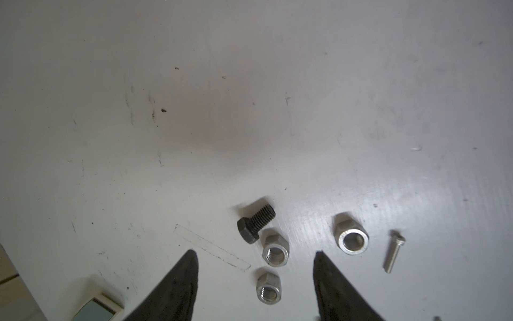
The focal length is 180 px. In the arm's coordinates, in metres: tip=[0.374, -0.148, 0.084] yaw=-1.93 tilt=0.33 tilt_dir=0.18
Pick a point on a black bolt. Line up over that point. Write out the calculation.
Black bolt: pixel (250, 225)
Spot straight below the gripper: (268, 205)
Offset right in the image ≈ -0.016 m
Offset up in the image ≈ -0.017 m
Image right, in the arm's axes = (cos(yaw), sin(yaw)) = (cos(-1.93), sin(-1.93)) = (-0.352, -0.936)
Image up, in the arm's axes = (-sin(yaw), cos(yaw)) = (0.936, -0.352)
Move = offset right · image right + offset up · image up = -0.016 · (-0.352, -0.936) + (-0.017) · (0.936, -0.352) = (-0.010, 0.021) m
Target = tip + move = (0.374, -0.148) + (-0.010, 0.021) = (0.364, -0.127) m
Distance to move = √((-0.010)² + 0.021²) = 0.023 m
Lined up already (within 0.02 m)? 0.023 ≥ 0.02, so no
